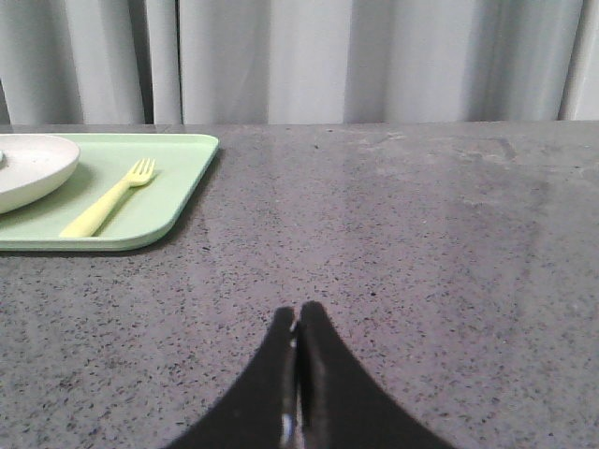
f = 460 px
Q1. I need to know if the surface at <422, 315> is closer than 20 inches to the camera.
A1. yep

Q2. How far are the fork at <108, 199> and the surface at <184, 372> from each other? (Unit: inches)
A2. about 8.3 inches

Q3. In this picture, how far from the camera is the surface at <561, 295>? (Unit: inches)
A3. about 10.8 inches

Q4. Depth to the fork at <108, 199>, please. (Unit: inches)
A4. about 15.1 inches

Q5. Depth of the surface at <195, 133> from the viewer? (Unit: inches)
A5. about 24.4 inches

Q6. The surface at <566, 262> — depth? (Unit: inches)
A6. about 12.0 inches

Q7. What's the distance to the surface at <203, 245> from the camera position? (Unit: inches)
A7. about 13.1 inches

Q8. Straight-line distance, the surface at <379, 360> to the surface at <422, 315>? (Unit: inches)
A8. about 1.8 inches

